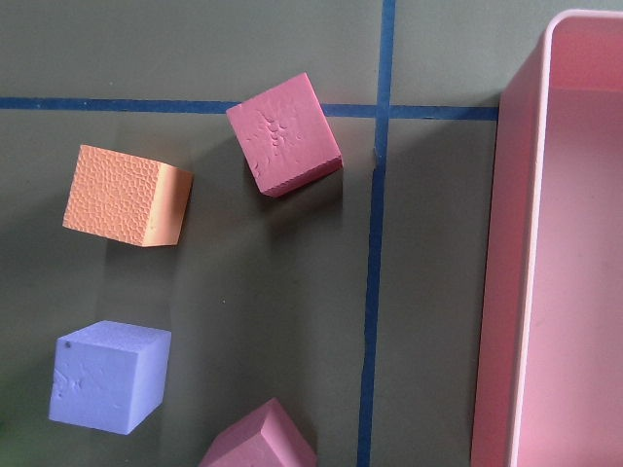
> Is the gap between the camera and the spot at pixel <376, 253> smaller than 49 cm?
yes
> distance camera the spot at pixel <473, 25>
about 34.4 cm
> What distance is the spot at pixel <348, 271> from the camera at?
about 35.6 cm
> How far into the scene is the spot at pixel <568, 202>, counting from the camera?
about 33.8 cm
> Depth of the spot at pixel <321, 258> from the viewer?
about 35.8 cm
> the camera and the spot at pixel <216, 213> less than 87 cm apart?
yes
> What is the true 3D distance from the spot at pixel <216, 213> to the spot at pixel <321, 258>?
about 9.3 cm
